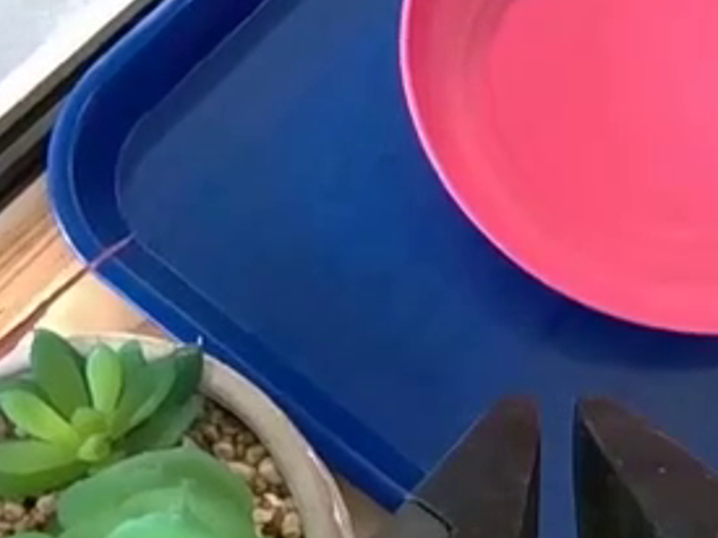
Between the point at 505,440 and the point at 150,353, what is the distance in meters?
0.163

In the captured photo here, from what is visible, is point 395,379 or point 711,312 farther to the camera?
point 395,379

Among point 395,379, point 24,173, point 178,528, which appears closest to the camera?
point 178,528

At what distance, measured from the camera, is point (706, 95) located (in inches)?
14.93

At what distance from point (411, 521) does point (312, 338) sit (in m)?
0.290

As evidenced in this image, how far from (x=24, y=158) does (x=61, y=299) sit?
0.200 feet

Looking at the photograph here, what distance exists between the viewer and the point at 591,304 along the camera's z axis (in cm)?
32.4

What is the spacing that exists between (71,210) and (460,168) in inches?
6.20

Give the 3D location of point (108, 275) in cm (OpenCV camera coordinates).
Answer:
(-9.7, 0.3, 35.1)

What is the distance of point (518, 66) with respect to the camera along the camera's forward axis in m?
0.382

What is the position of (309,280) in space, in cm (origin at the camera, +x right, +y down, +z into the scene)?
(-1.9, 0.5, 36.7)

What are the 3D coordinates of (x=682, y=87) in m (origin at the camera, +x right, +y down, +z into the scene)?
(0.152, -0.085, 0.381)

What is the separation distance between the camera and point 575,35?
0.389m

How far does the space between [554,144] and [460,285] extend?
76 millimetres

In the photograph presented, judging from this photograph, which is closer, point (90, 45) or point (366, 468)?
point (366, 468)

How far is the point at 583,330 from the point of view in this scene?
1.168ft

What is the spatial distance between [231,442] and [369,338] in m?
0.134

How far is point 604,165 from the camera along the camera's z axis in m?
0.366

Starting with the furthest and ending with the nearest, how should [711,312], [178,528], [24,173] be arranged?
[24,173], [711,312], [178,528]

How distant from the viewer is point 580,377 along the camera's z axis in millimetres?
350

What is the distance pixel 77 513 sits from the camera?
0.192m

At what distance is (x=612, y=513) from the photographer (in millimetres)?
80
